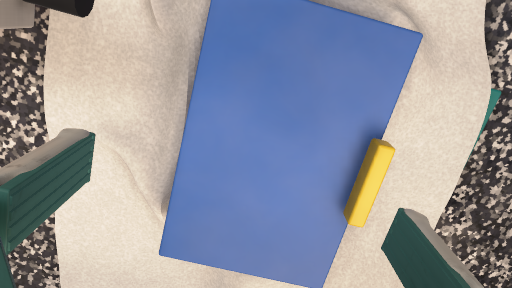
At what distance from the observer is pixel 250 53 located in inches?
8.72

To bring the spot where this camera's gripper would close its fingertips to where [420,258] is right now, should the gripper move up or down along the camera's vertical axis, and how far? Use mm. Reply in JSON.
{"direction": "down", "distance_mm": 24}

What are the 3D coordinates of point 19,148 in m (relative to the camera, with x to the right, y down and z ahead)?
(-0.211, 0.004, 0.320)

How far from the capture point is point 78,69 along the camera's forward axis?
294mm

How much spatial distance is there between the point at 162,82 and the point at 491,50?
0.270 metres

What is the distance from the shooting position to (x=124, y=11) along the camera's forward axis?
0.279 metres

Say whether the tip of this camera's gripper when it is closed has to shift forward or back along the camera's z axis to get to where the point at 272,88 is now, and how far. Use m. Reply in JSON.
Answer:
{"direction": "forward", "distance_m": 0.058}

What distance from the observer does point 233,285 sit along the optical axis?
338 mm

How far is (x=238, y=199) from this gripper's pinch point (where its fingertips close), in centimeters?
8.5

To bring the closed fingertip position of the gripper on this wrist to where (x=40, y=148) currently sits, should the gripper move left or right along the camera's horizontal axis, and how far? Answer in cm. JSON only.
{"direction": "left", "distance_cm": 7.6}

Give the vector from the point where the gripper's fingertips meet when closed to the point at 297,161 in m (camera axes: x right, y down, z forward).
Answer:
(0.033, -0.011, 0.074)

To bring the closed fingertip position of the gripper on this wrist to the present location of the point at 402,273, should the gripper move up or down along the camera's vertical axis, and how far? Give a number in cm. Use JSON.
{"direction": "down", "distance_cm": 3.3}

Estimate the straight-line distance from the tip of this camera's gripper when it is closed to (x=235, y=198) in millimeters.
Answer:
85

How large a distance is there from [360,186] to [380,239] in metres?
0.119

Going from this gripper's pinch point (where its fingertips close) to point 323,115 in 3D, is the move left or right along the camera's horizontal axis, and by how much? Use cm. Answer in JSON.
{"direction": "right", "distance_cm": 4.8}

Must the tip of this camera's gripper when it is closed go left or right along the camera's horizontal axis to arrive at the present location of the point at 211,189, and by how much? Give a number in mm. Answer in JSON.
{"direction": "left", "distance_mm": 27}

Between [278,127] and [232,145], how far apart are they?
33 millimetres

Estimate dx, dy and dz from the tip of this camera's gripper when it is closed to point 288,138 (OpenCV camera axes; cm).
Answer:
(2.6, -2.7, 6.9)

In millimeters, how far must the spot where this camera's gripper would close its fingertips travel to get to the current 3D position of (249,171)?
77

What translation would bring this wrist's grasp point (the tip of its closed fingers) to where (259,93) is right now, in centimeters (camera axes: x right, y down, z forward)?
(0.7, -5.6, 5.9)
